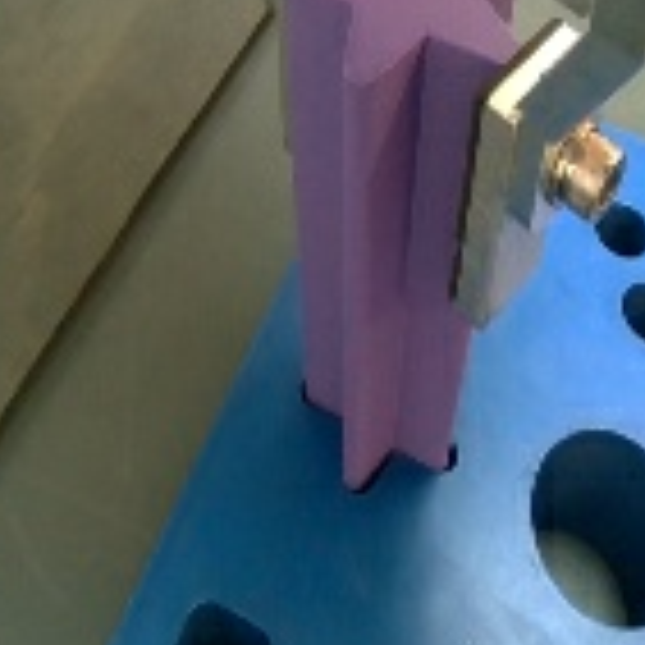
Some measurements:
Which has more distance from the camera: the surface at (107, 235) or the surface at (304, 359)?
The surface at (107, 235)
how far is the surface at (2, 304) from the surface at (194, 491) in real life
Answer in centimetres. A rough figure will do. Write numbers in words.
Twelve centimetres
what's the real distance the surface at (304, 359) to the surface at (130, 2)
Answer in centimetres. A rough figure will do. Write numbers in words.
Seventeen centimetres
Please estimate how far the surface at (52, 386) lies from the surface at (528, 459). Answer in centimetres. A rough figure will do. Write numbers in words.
Seventeen centimetres
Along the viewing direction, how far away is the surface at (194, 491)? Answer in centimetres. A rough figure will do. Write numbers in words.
Eighteen centimetres
